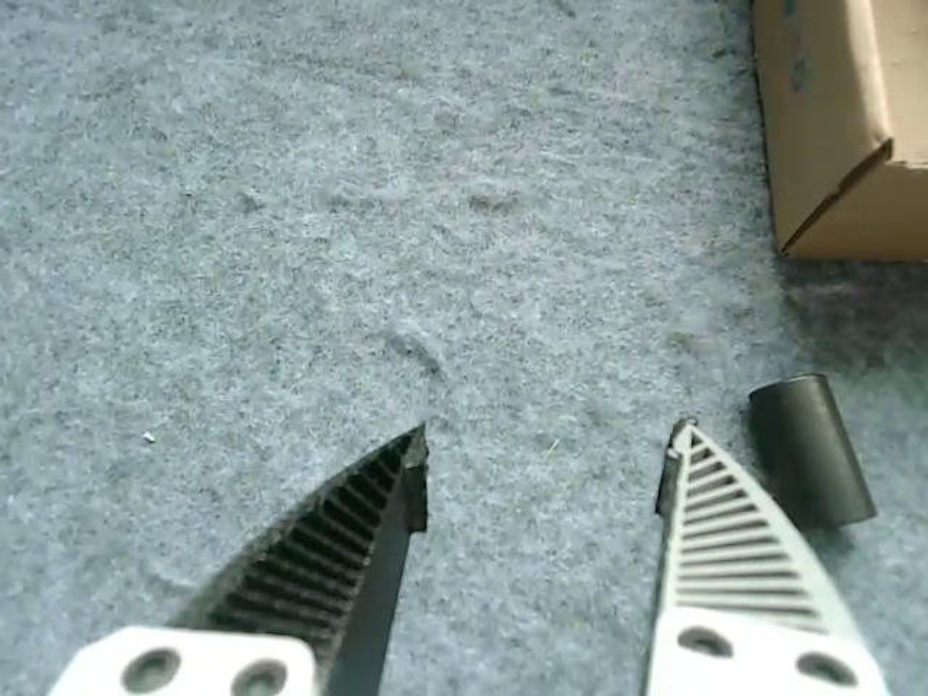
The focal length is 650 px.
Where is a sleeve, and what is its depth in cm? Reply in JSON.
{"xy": [809, 450], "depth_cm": 15.0}
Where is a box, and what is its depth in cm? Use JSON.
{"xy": [840, 132], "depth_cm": 14.0}
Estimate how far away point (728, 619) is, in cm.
7.8
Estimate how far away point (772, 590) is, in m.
0.084
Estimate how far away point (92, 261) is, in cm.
19.3
